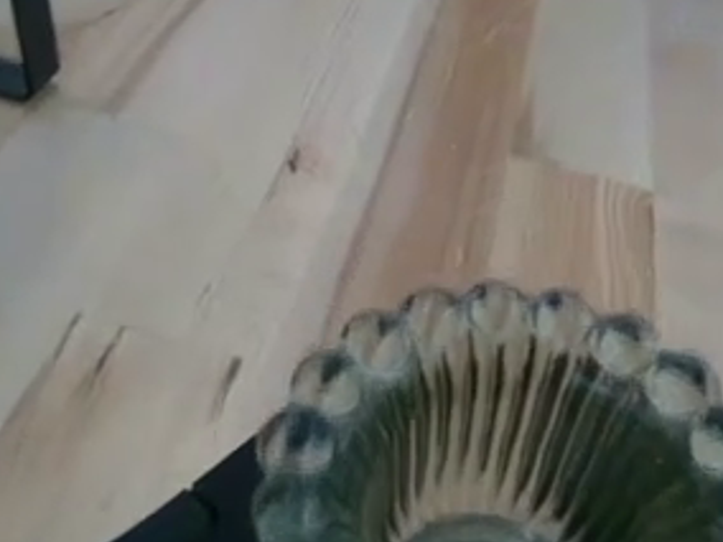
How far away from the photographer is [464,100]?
0.27 meters

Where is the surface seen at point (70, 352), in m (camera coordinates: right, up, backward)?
(-0.064, -0.018, -0.182)

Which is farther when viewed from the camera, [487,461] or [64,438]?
[64,438]

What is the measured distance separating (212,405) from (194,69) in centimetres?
13.0

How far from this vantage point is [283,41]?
285mm

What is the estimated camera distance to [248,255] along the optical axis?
210 mm

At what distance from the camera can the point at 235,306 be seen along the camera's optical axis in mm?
197

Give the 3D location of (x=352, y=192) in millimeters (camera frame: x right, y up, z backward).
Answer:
(-2, 22, -233)

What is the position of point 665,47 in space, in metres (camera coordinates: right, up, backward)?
(0.119, 0.087, -0.320)

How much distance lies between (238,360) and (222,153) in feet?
0.25

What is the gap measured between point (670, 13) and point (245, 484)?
0.33 meters

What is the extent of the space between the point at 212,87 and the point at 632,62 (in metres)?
0.16

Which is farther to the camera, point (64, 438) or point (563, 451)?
point (64, 438)

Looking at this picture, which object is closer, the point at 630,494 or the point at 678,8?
the point at 630,494

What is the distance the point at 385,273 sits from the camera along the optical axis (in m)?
0.21

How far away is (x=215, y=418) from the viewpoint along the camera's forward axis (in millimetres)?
175

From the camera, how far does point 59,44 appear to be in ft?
0.87

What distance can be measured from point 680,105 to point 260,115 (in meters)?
0.15

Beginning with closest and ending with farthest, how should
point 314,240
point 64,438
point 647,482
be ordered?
point 647,482 < point 64,438 < point 314,240

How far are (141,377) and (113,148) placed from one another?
0.08m

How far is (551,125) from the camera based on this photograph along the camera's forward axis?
10.62 inches

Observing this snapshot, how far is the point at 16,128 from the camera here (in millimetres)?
233

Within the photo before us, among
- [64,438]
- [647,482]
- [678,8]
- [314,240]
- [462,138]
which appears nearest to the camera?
[647,482]
